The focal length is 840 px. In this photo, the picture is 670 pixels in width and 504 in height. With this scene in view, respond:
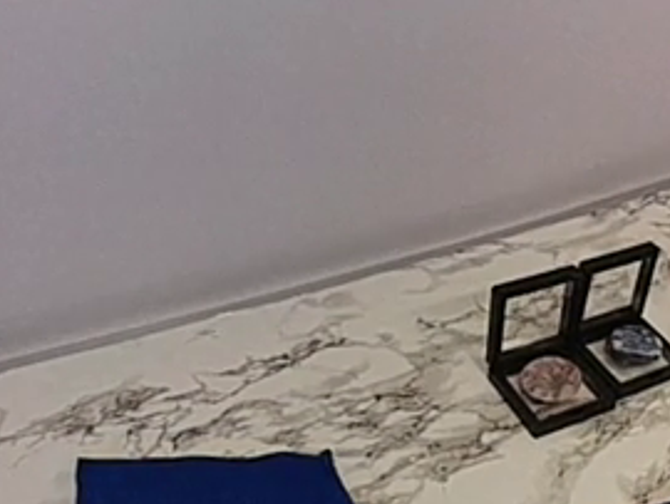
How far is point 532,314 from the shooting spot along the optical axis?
0.663 meters

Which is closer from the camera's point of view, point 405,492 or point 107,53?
point 405,492

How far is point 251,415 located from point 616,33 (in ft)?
1.556

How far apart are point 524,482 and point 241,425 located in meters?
0.195

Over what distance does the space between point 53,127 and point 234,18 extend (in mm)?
151

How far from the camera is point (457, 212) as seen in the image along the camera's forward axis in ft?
2.495

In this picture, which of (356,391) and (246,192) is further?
(246,192)

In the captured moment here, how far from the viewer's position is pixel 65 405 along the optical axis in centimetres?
58.6

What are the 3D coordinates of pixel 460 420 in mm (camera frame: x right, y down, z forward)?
(85, 118, 570)

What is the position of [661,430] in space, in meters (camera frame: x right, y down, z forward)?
(0.224, 0.130, 0.548)

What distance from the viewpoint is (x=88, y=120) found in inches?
22.75

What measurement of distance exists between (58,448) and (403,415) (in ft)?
0.792

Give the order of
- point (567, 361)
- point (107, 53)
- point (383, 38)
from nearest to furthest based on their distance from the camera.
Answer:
point (107, 53)
point (567, 361)
point (383, 38)

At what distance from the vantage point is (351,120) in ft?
2.185

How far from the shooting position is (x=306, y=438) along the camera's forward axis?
563 mm

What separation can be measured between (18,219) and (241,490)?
0.836 ft

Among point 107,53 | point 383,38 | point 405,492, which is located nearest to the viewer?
point 405,492

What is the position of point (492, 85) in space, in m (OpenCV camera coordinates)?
(0.135, -0.143, 0.702)

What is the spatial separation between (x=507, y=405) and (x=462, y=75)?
0.278 metres

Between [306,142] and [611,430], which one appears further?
[306,142]

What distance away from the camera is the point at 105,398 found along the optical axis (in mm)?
594

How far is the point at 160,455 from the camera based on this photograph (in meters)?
0.550

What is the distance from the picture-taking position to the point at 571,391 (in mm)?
572
